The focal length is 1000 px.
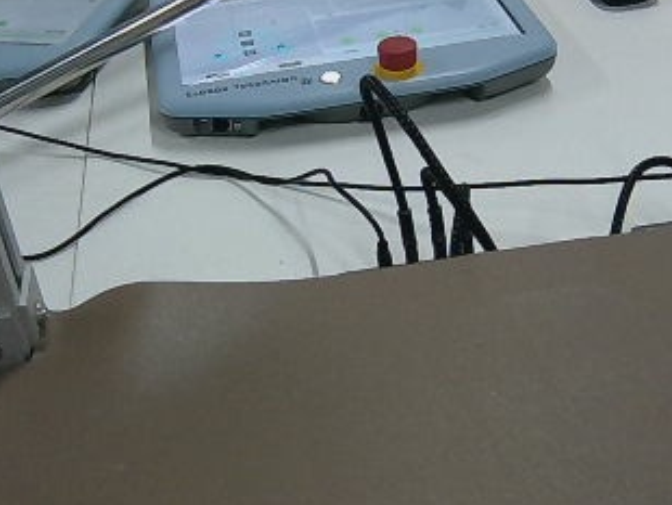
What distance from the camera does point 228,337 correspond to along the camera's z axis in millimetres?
404

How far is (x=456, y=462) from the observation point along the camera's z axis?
34.7 centimetres

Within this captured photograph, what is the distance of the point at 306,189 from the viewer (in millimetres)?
677

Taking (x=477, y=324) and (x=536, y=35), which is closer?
(x=477, y=324)

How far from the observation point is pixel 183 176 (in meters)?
0.70

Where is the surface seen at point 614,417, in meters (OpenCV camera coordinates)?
(0.100, 0.059, 0.358)

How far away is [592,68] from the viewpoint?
30.97 inches

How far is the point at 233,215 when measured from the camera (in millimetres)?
659

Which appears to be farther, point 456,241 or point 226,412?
point 456,241

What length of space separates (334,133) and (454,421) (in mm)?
401

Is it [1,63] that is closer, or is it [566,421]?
[566,421]

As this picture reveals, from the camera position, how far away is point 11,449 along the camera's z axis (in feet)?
1.20

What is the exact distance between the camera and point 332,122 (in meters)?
0.74

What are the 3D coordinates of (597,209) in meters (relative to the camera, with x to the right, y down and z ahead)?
(0.168, -0.028, 0.637)

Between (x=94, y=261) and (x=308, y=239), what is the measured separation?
13.5cm

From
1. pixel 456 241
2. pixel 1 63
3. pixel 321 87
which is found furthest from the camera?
pixel 1 63

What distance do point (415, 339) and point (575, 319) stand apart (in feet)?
0.21

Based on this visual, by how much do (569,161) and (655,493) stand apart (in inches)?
15.07

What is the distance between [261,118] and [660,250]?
0.36 meters

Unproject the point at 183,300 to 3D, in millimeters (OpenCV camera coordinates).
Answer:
(-64, 20, 421)

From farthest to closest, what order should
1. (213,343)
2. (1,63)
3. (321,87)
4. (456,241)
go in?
(1,63) > (321,87) > (456,241) > (213,343)

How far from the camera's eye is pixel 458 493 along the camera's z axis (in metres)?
0.34

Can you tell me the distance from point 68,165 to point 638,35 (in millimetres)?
472
